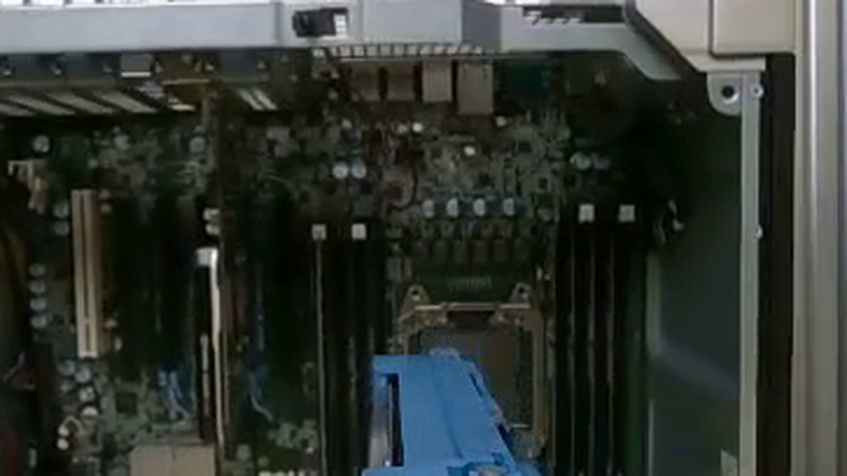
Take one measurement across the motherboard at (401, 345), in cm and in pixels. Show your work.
Physical size ~ 31.6 cm
Edges: (41, 364), (638, 334)
Apparent size = sqrt((638 - 41)**2 + (364 - 334)**2) = 598 px
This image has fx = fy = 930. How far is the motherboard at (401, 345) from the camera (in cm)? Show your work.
Depth = focal length * physical size / apparent size = 930 * 31.6 / 598 = 49.1 cm
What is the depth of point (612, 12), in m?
0.345
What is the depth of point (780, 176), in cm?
33.7
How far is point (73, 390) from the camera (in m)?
0.491
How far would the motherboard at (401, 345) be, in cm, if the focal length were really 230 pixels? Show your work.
Depth = focal length * physical size / apparent size = 230 * 31.6 / 598 = 12.2 cm
